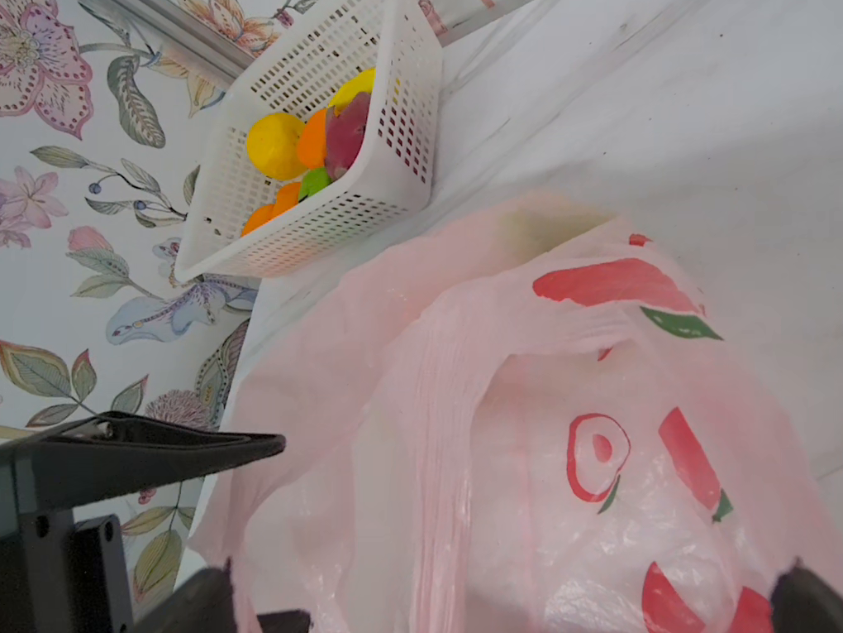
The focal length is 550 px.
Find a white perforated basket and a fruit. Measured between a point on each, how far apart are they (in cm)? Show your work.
White perforated basket: pixel (348, 212), depth ≈ 49.1 cm
Fruit: pixel (271, 139), depth ≈ 65.7 cm
Difference across the image ≈ 17.0 cm
Depth difference = 65.7 - 49.1 = 16.6 cm
Distance = √(difference across the image² + depth difference²) = √(17.0² + 16.6²) = 23.8 cm
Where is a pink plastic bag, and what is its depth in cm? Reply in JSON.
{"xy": [535, 522], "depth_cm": 34.5}
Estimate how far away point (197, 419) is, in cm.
72.1
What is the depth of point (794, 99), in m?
0.330
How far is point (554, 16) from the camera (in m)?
0.500
